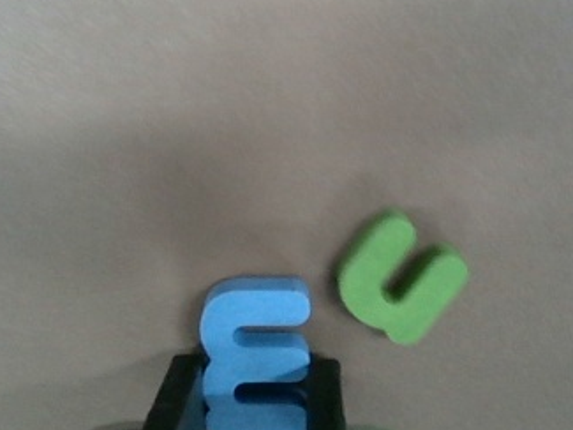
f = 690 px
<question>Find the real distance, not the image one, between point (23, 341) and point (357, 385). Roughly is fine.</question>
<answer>approx 8 cm</answer>
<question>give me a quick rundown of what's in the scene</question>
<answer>Two chunky toy letters are on a plain grayish-brown surface. A blue one shaped like an m turned sideways is at the bottom edge by the black gripper fingers, and a tilted green u-shaped one lies to its right. The rest of the surface is empty apart from some soft shadows.</answer>
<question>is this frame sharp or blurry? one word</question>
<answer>Blurry</answer>
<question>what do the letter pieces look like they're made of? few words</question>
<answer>Probably foam</answer>
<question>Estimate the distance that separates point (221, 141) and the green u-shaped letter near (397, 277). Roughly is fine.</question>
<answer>5 cm or so.</answer>
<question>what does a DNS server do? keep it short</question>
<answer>Translates domain names into IP addresses</answer>
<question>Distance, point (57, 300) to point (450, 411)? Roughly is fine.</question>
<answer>~10 cm</answer>
